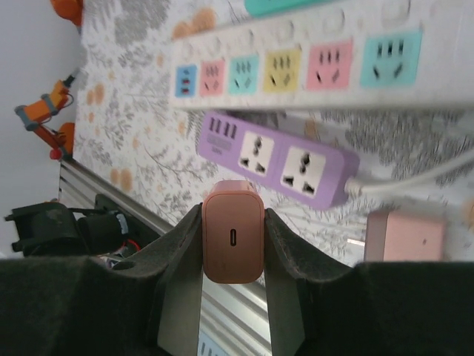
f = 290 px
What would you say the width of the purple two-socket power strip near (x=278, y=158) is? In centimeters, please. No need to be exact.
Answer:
About 5 cm.
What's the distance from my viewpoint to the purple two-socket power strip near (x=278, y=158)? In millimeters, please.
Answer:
About 248 mm.
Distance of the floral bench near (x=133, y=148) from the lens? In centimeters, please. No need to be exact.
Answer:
About 46 cm.
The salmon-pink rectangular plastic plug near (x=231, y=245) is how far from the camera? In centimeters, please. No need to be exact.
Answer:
About 13 cm.
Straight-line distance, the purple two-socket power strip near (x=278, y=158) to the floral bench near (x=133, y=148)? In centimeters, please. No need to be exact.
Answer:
About 29 cm.
